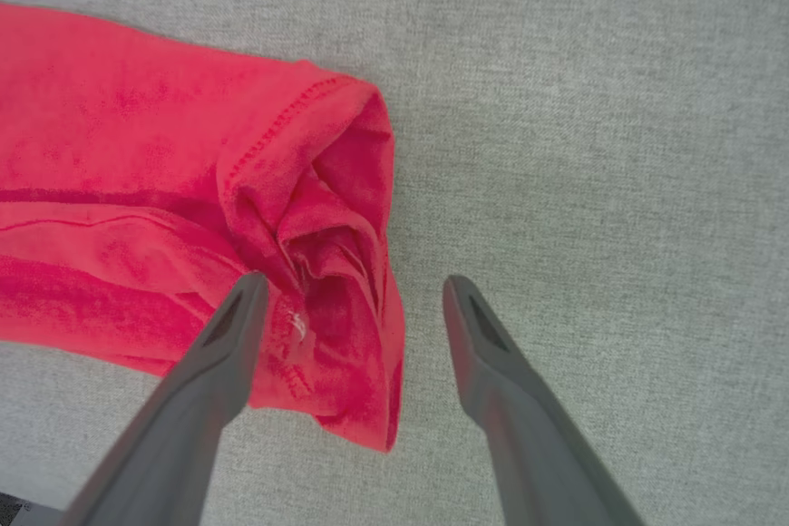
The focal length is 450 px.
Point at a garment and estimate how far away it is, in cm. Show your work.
Position in the image: (43, 167)
Opposite edges: (54, 346), (120, 26)
Apparent size = sqrt((120 - 54)^2 + (346 - 26)^2) = 327 px
True size: about 12.4 cm
Depth = focal length * true size / apparent size = 450 * 12.4 / 327 = 17.1 cm
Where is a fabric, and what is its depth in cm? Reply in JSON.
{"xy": [640, 47], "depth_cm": 14.4}
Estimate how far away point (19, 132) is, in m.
0.166
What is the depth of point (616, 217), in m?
0.148
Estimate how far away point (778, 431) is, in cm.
14.7
